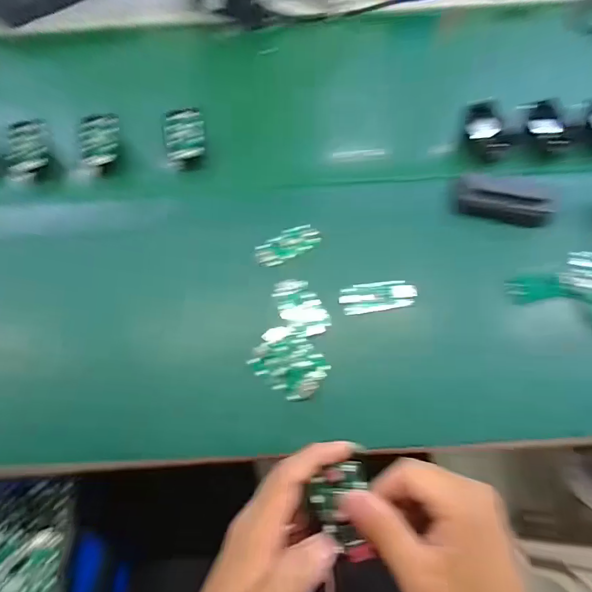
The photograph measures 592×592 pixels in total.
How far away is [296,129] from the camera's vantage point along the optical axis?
0.736 m

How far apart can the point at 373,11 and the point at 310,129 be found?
0.214 m

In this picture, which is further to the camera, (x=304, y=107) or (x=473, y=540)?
(x=304, y=107)

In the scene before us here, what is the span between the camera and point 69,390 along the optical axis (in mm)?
781

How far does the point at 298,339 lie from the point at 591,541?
842 millimetres

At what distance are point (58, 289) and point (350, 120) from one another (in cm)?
64.1

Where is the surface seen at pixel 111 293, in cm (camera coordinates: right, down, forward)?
(-39.7, -0.6, 83.1)

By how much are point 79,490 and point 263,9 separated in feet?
2.402

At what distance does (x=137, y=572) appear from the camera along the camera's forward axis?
1.498 feet

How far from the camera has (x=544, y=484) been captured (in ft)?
2.802

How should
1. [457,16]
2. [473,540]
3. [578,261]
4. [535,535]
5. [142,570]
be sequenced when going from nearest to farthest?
[473,540]
[578,261]
[142,570]
[457,16]
[535,535]

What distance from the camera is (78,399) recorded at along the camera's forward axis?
79.4cm

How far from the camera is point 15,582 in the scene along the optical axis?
372 millimetres

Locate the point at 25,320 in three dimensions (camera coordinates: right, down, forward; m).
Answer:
(-0.488, 0.045, 0.696)

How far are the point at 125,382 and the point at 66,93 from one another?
587 mm

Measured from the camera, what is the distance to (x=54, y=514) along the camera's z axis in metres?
0.408

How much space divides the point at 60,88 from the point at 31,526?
2.279 ft

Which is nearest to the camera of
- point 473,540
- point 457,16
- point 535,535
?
point 473,540

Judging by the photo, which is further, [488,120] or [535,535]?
[535,535]

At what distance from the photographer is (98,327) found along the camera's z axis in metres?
0.812

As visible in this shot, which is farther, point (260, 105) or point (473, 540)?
point (260, 105)

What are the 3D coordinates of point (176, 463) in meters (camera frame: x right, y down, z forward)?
(-0.112, 0.157, 0.361)

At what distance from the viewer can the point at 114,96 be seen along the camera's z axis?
693 mm
